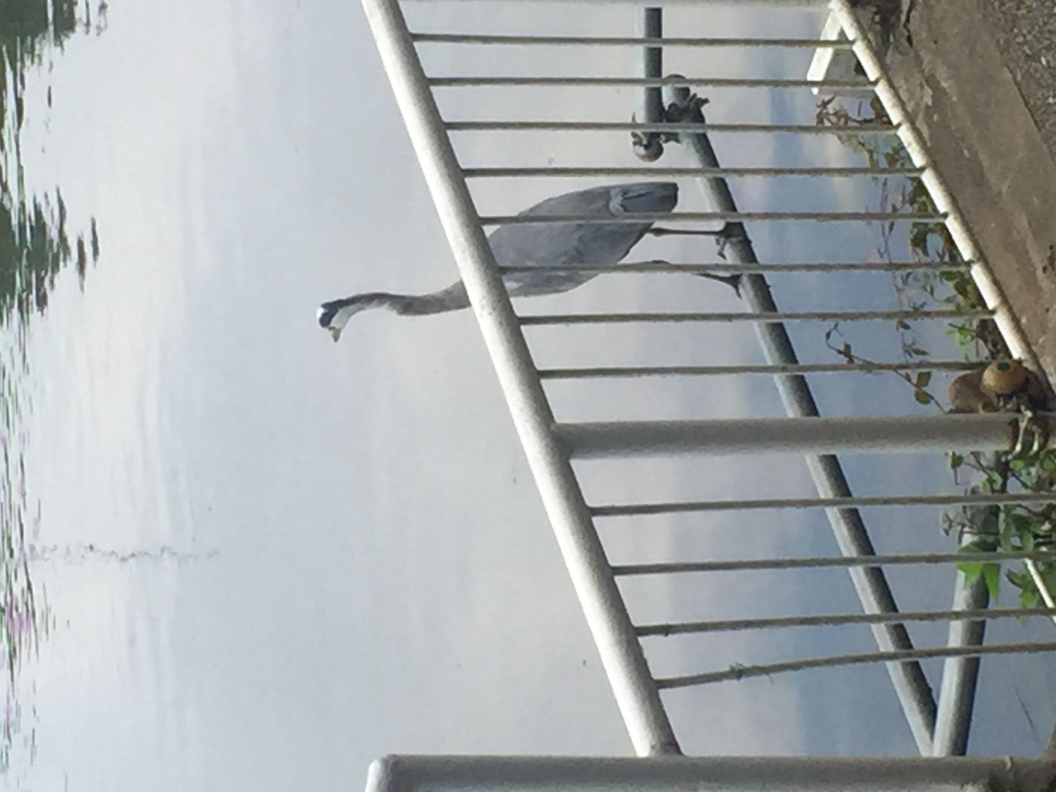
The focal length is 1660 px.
Along whichever side is longest, how long is the white painted metal tube @ (791, 434)? Use a full sentence.
Judging from the image, the white painted metal tube @ (791, 434) is about 2.6 feet long.
Which one is deeper in the image, the white painted metal tube @ (791, 434) or the bird perched on railing @ (543, 251)? Use a full sentence.
Between the bird perched on railing @ (543, 251) and the white painted metal tube @ (791, 434), the greater distance from the camera belongs to the bird perched on railing.
